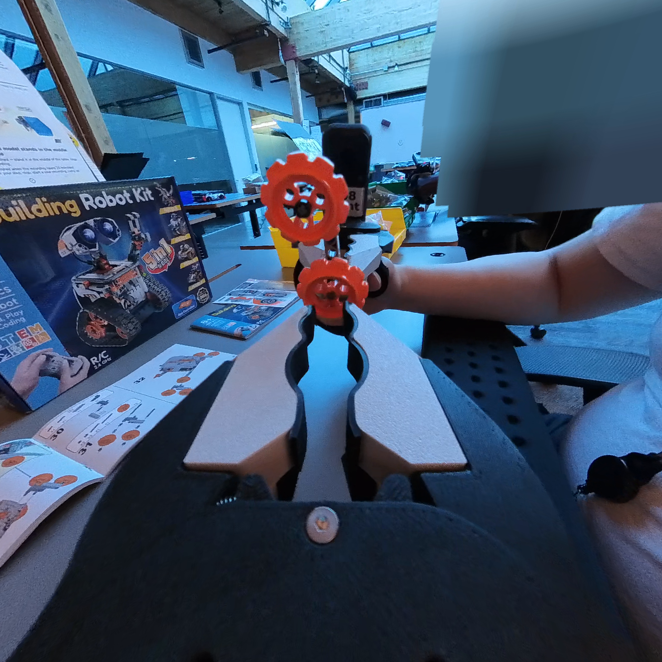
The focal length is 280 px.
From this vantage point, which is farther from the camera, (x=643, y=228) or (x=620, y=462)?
(x=643, y=228)

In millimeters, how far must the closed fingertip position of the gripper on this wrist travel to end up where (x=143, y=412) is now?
264

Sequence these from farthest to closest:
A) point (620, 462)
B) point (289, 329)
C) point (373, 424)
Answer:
point (620, 462), point (289, 329), point (373, 424)

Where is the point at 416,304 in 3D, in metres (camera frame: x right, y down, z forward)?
(0.107, -0.033, 0.349)

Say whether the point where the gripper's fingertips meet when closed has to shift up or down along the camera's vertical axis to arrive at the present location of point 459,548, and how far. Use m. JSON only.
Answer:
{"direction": "down", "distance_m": 0.051}

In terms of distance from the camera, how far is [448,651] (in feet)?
0.123

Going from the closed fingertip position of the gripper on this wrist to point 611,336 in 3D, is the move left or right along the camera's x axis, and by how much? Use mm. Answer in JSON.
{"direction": "right", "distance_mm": 1453}

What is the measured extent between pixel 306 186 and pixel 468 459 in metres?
0.122

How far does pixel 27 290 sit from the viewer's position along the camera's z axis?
0.305 meters

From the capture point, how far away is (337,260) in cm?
13.7

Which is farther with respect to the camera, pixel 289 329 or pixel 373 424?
pixel 289 329

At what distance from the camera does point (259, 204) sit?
305.1cm

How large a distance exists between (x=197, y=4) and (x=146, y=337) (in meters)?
6.987

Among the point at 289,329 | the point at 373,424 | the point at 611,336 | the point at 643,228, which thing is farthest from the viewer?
the point at 611,336

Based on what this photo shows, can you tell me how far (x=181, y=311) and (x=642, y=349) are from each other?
1.946 metres

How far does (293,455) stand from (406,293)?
29.1cm

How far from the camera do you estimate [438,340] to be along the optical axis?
332mm

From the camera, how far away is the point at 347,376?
0.323 meters

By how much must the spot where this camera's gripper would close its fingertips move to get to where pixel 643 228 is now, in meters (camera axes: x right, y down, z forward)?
(0.295, -0.082, 0.109)

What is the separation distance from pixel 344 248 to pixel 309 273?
13.2cm

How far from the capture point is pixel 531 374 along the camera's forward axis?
0.434 meters

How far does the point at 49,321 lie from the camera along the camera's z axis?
1.072 feet

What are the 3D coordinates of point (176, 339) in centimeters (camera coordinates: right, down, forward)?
(-24.6, 1.3, 44.2)

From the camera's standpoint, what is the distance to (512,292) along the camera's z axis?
335 millimetres

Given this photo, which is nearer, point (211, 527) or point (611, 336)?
point (211, 527)

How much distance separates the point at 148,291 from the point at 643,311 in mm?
2392

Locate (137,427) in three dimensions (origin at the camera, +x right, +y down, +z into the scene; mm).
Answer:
(-192, 95, 276)
